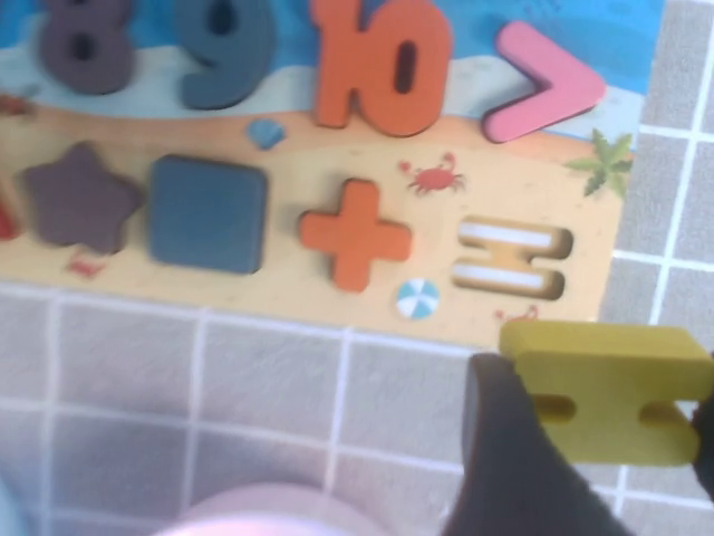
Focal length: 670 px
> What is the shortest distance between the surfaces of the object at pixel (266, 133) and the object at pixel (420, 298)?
~5.9 centimeters
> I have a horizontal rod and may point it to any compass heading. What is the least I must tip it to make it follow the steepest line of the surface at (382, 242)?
~2°
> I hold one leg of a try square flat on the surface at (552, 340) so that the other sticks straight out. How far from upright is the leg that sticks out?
~89°
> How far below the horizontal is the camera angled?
~78°
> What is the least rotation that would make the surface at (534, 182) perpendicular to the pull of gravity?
~1°
